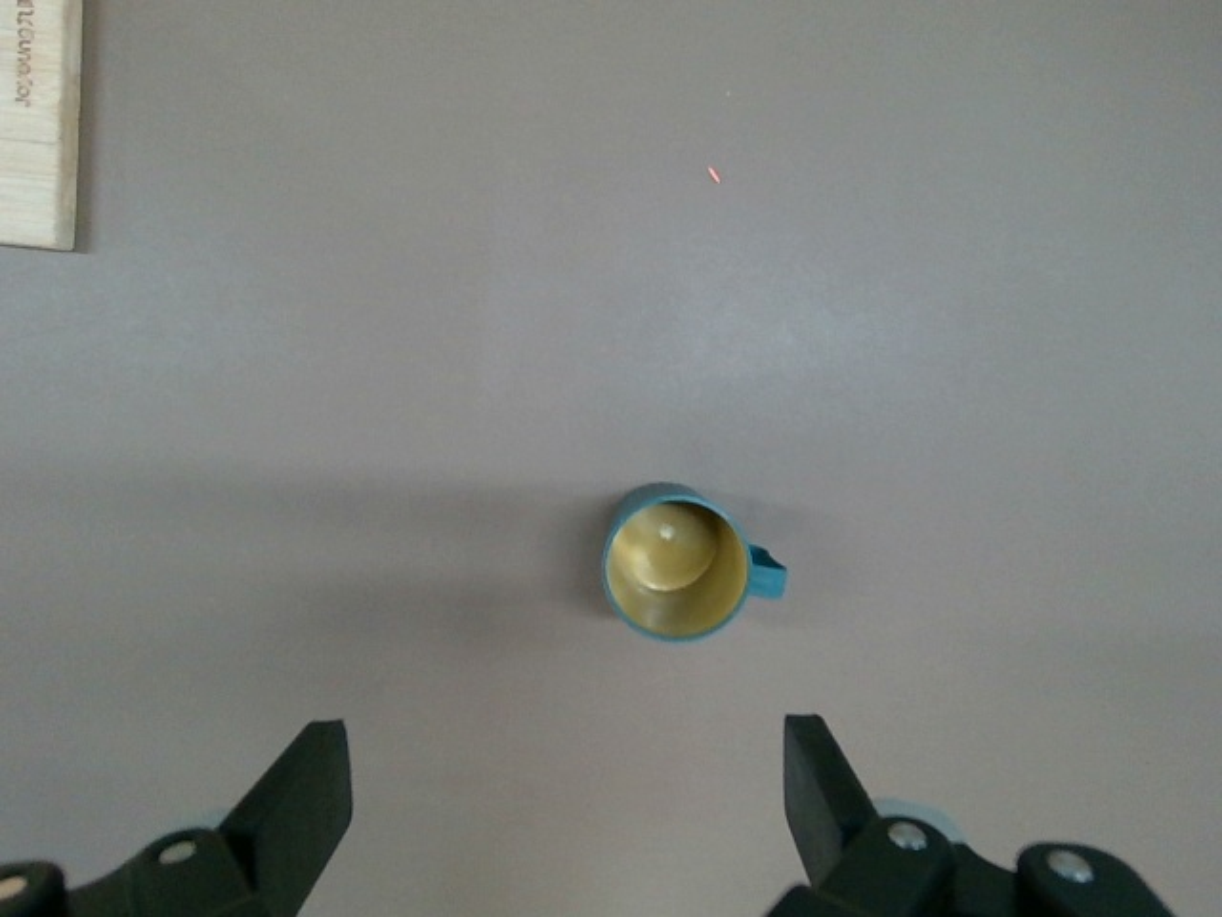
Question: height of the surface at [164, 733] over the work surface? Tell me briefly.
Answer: Relative to the work surface, the height of the surface at [164, 733] is 0.0cm.

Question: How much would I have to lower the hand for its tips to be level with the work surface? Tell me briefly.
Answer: The tool tip's height over the work surface is 33.4cm.

